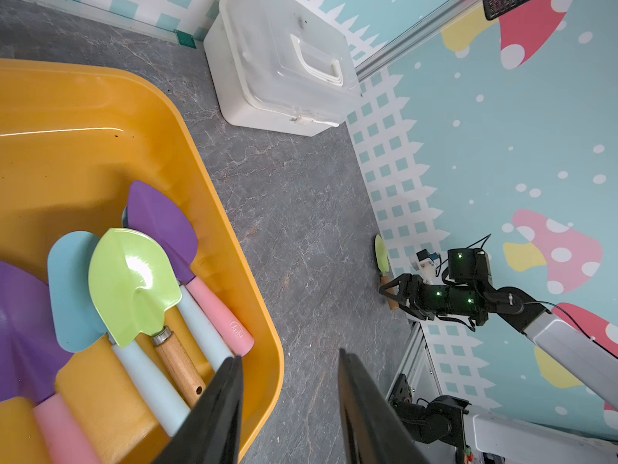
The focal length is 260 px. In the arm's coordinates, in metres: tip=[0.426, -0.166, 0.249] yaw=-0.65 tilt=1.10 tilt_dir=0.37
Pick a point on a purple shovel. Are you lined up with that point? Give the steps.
Purple shovel: at (1, 357)
Going straight down, the gripper lands at: (116, 354)
Gap right in the picture ≈ -0.075 m
Gap up in the picture ≈ 0.001 m
Picture right, in the arm's axes = (cos(yaw), sin(yaw)) = (cos(-0.65), sin(-0.65)) = (0.796, -0.605)
Picture up, in the arm's axes = (-sin(yaw), cos(yaw)) = (0.605, 0.796)
Move = gap right * picture right + gap up * picture up = -0.075 * (0.796, -0.605) + 0.001 * (0.605, 0.796) = (-0.059, 0.046) m
New position = tip + move = (0.426, -0.166) + (-0.059, 0.046) = (0.367, -0.120) m
Distance to move = sqrt((-0.059)^2 + 0.046^2) = 0.075 m
Lined up (within 0.02 m)? 0.075 >= 0.02, so no
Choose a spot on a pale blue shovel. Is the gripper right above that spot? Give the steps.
Pale blue shovel: at (78, 323)
Going straight down, the gripper lands at: (116, 354)
Gap right in the picture ≈ -0.035 m
Gap up in the picture ≈ 0.025 m
Picture right, in the arm's axes = (cos(yaw), sin(yaw)) = (cos(-0.65), sin(-0.65)) = (0.796, -0.605)
Picture up, in the arm's axes = (-sin(yaw), cos(yaw)) = (0.605, 0.796)
Move = gap right * picture right + gap up * picture up = -0.035 * (0.796, -0.605) + 0.025 * (0.605, 0.796) = (-0.013, 0.041) m
New position = tip + move = (0.426, -0.166) + (-0.013, 0.041) = (0.413, -0.125) m
Distance to move = sqrt((-0.013)^2 + 0.041^2) = 0.043 m
Lined up (within 0.02 m)? 0.043 >= 0.02, so no
